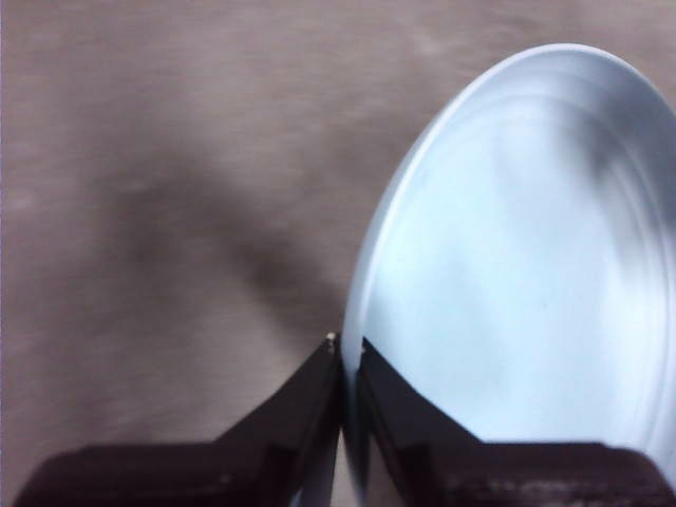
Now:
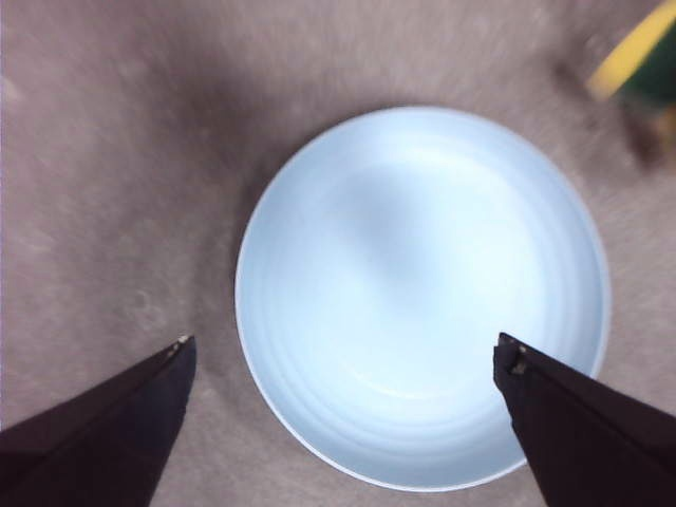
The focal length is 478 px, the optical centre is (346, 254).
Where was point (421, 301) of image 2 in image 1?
hidden
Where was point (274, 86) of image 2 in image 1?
[267, 202]
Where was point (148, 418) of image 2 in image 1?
on the gripper
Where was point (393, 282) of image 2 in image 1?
hidden
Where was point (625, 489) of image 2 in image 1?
on the gripper
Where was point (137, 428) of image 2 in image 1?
on the gripper
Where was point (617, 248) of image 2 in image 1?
hidden
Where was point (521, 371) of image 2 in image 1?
on the gripper
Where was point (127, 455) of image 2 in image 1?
on the gripper
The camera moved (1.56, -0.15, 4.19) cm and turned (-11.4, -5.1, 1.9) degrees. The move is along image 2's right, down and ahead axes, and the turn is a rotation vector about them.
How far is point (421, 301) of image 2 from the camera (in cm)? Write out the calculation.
Same point in image 1: hidden, so can't triangulate
Depth ~ 28.0 cm
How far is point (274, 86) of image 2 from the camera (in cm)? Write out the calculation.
Same point in image 1: (267, 202)
Lens distortion: small
Corrected for the turn = (267, 202) rotated by (11.4, 5.1, -1.9) degrees = (305, 105)
Disparity in x = 305 - 274 = 31 px
Pixels from centre = 305 - 346 = -41 px
Depth = (focal length * move right - pixels from centre * move ahead) / disparity = (478 * 1.56 - (-41) * 4.19) / 31 = (745.68 - (-171.79)) / 31 = 917.47 / 31 = 29.6 cm
